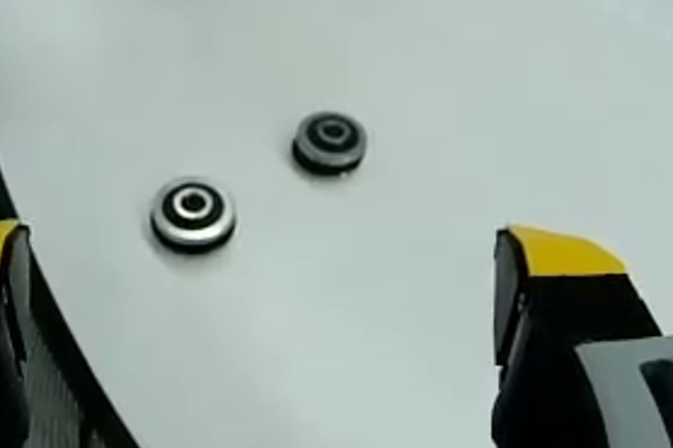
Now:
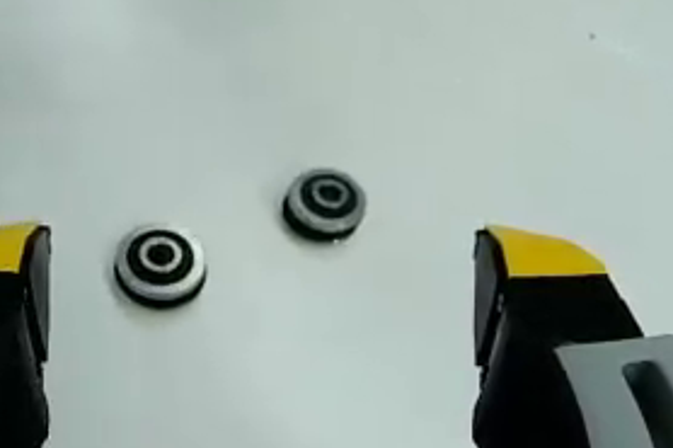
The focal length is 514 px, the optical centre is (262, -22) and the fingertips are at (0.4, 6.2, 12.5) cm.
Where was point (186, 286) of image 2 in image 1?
[218, 230]
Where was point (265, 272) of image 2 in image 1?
[285, 211]
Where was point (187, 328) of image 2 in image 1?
[221, 273]
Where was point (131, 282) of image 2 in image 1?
[168, 230]
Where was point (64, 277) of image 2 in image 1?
[103, 235]
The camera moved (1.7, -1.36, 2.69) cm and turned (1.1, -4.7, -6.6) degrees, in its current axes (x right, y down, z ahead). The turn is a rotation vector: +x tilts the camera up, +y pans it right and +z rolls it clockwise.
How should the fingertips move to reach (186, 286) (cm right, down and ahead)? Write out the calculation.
In image 1: (218, 230)
Lens distortion: too large to triangulate
Depth ≈ 19.6 cm
Right of the camera ≈ -3.4 cm
Down from the camera ≈ 13.6 cm
Offset = (right, down, depth) − fingertips = (-3.4, 13.6, 19.6) − (0.4, 6.2, 12.5) = (-3.8, 7.4, 7.1) cm
If I closed now, would that point be between the fingertips? no
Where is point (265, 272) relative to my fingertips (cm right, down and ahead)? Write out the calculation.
In image 1: (285, 211)
Lens distortion: too large to triangulate
Depth ≈ 22.5 cm
Right of the camera ≈ 0.1 cm
Down from the camera ≈ 14.6 cm
Offset = (right, down, depth) − fingertips = (0.1, 14.6, 22.5) − (0.4, 6.2, 12.5) = (-0.3, 8.4, 10.0) cm
If I closed now, would that point be between the fingertips? no
